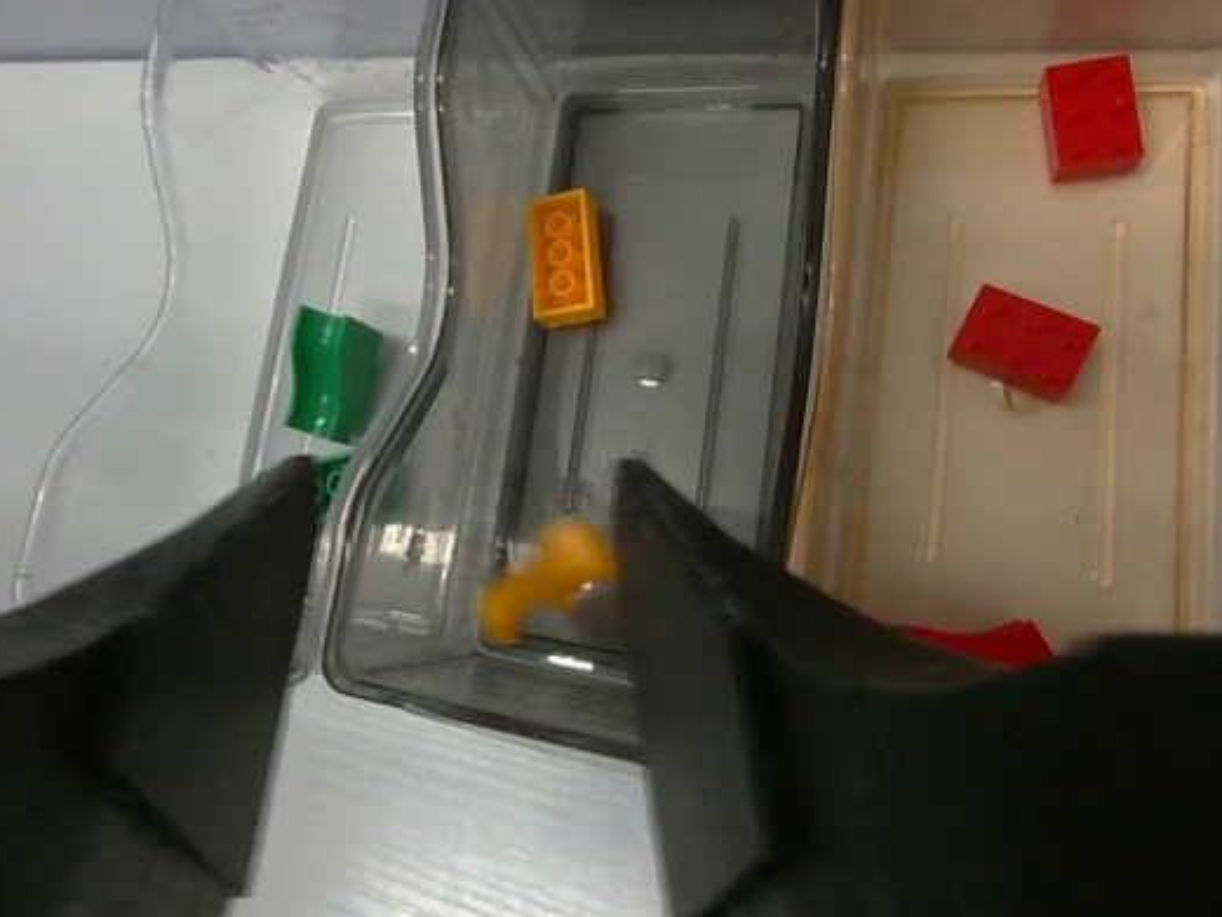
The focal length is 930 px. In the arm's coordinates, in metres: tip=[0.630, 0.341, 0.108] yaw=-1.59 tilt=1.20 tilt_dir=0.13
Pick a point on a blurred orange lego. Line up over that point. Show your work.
Blurred orange lego: at (546, 579)
Where the gripper would land: (599, 537)
Error right in the image ≈ -0.013 m
Error up in the image ≈ -0.009 m
Image right, in the arm's axes = (cos(yaw), sin(yaw)) = (cos(-1.59), sin(-1.59)) = (-0.019, -1.000)
Image up, in the arm's axes = (-sin(yaw), cos(yaw)) = (1.000, -0.019)
Move = error right × image right + error up × image up = -0.013 × (-0.019, -1.000) + (-0.009) × (1.000, -0.019) = (-0.009, 0.013) m
Target = tip + move = (0.630, 0.341) + (-0.009, 0.013) = (0.621, 0.354) m
Distance to move = √((-0.009)² + 0.013²) = 0.016 m
Lined up to begin with (within 0.02 m)? 0.016 < 0.02, so yes
